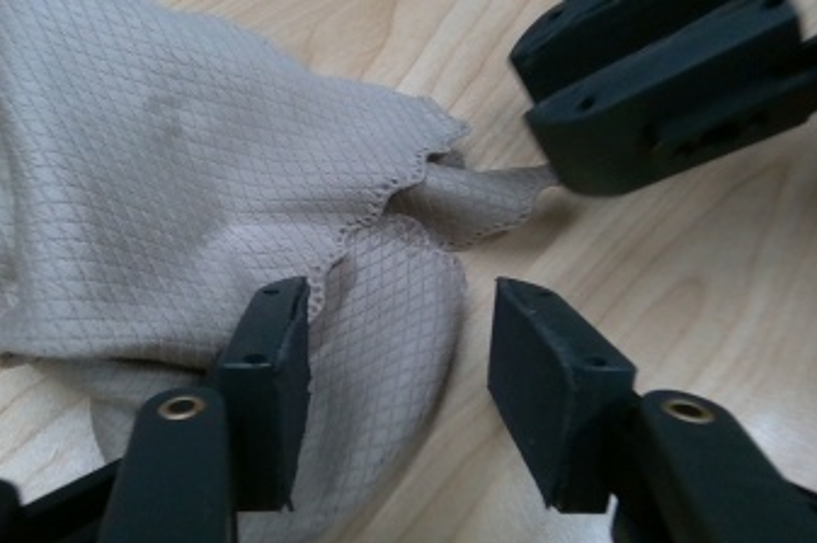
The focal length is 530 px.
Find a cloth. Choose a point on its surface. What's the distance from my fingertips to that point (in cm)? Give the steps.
Where the fingertips would meet: at (394, 326), depth ≈ 11.4 cm
Cloth: at (183, 173), depth ≈ 9.7 cm
Forward = object depth - fingertip depth = 9.7 - 11.4 = -1.7 cm
Right of the fingertips ≈ -4.0 cm
Down from the fingertips ≈ -2.9 cm
Total distance = √(forward² + right² + down²) = √((-1.7)² + (-4.0)² + (-2.9)²) = 5.2 cm
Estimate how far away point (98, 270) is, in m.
0.084
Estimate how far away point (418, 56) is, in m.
0.162
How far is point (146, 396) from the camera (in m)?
0.090
